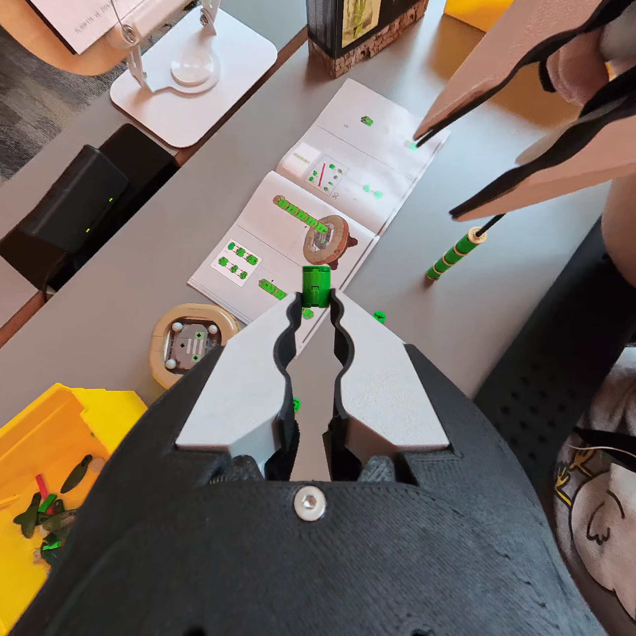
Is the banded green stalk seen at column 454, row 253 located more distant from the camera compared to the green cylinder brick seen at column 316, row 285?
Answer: Yes.
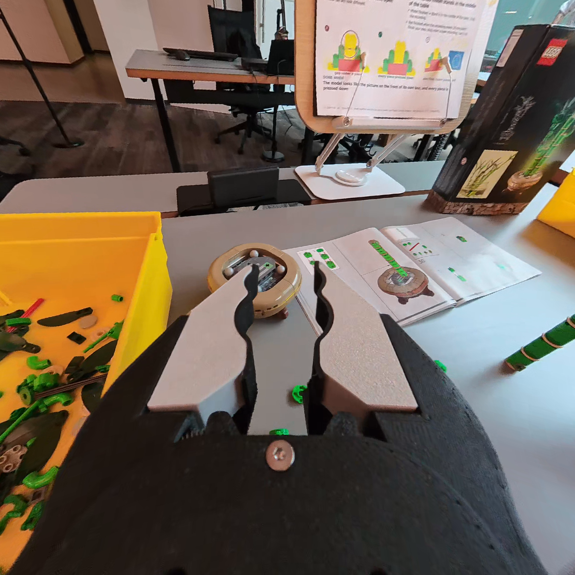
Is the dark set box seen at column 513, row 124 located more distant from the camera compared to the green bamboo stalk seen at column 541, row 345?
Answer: Yes.
